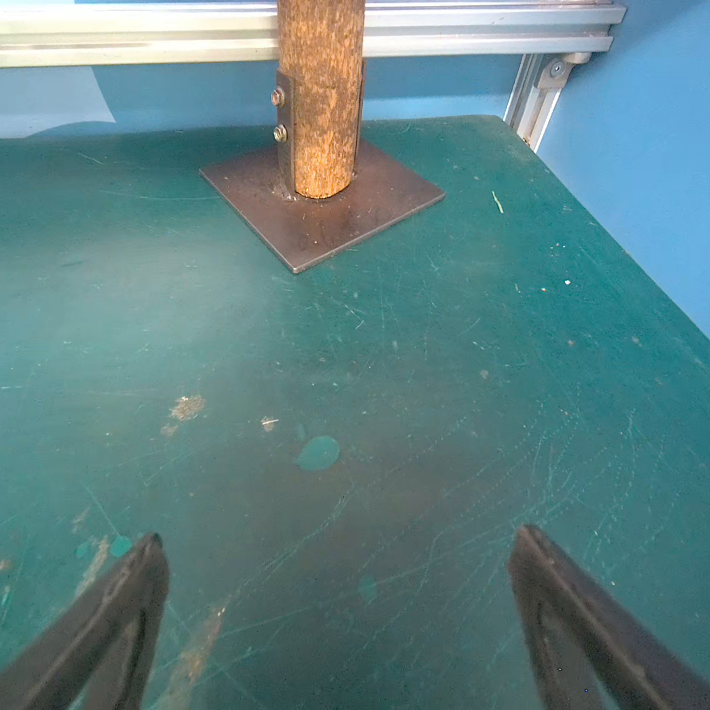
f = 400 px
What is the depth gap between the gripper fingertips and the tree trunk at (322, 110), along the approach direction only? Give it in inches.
About 9.5 in.

